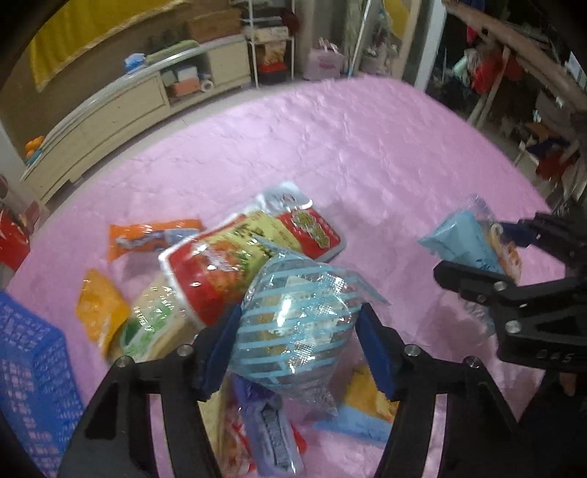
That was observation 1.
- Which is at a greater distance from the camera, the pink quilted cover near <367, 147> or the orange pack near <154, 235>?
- the pink quilted cover
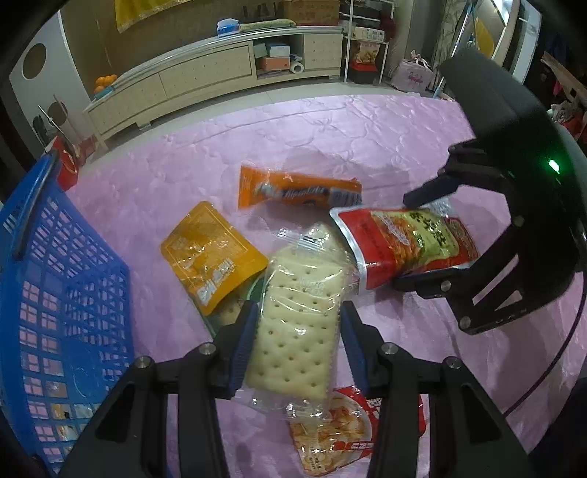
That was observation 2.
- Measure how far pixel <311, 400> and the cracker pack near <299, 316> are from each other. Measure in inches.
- about 1.7 inches
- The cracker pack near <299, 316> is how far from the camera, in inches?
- about 4.3 inches
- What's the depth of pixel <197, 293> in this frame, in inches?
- about 5.8 inches
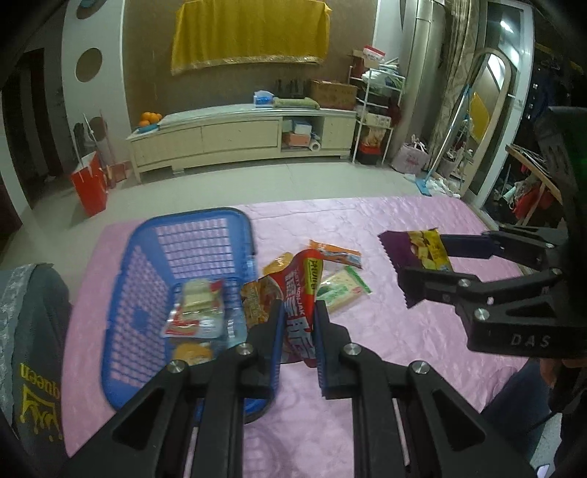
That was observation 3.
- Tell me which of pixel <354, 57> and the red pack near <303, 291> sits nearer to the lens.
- the red pack near <303, 291>
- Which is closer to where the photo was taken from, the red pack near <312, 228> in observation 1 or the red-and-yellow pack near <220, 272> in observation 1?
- the red-and-yellow pack
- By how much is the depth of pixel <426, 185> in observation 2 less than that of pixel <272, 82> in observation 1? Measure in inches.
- 42.4 inches
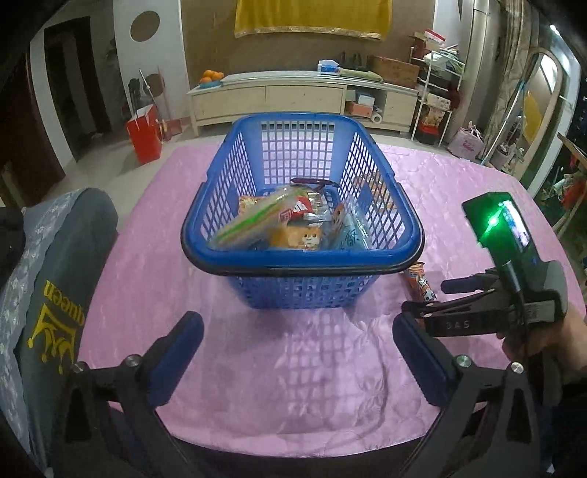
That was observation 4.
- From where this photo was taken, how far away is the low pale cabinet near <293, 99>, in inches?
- about 51.4 inches
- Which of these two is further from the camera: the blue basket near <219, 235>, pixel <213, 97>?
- pixel <213, 97>
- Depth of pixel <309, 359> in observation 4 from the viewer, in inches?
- about 8.2 inches
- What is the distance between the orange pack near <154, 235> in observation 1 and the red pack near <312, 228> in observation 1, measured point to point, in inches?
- about 5.5 inches
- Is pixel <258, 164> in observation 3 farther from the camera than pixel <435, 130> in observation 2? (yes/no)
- yes
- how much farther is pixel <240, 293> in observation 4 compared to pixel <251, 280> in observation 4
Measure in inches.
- about 1.1 inches
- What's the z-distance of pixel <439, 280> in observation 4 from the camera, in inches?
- about 10.4 inches
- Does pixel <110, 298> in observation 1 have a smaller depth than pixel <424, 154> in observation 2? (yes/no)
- yes
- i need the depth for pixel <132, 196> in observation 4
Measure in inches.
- about 41.5 inches
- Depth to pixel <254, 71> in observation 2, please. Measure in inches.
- about 40.9 inches
